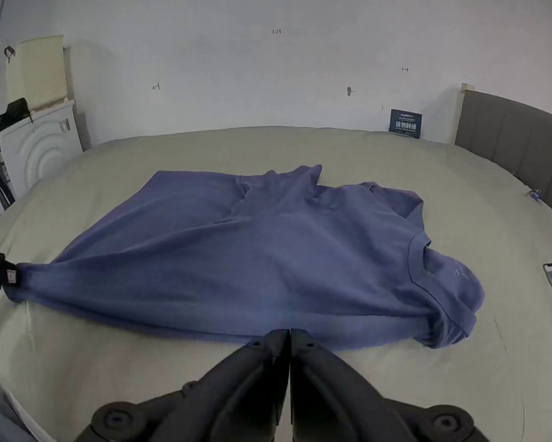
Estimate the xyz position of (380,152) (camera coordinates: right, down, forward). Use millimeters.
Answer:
(317, -215, 629)

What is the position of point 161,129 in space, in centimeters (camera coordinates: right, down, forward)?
(-63.4, -50.6, 108.7)

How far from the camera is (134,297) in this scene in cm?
19.4

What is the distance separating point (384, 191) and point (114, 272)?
0.403m

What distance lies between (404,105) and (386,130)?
0.540ft

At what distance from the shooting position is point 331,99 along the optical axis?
37.25 inches

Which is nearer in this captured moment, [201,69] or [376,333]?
[376,333]

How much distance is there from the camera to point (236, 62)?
0.883 metres

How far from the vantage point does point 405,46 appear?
73.6 centimetres

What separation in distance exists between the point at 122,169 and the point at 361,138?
2.722ft

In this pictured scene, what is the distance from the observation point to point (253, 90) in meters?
0.954

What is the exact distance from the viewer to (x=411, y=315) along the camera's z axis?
0.176 metres

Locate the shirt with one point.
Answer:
(257, 247)

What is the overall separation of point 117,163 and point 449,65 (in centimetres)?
152.3

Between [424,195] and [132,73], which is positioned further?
[132,73]

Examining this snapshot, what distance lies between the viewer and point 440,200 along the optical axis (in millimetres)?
381

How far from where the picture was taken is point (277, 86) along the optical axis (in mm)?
936
